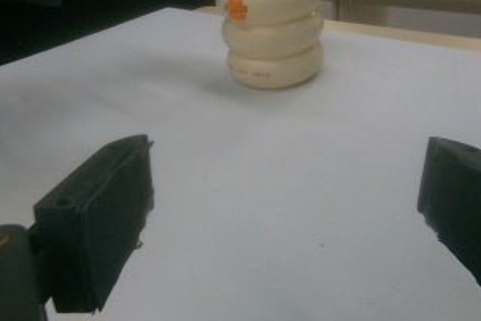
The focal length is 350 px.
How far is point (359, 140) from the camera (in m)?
0.263
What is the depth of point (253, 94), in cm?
34.2
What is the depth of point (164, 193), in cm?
24.0
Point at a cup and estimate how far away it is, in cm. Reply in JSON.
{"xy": [273, 21], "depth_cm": 30.4}
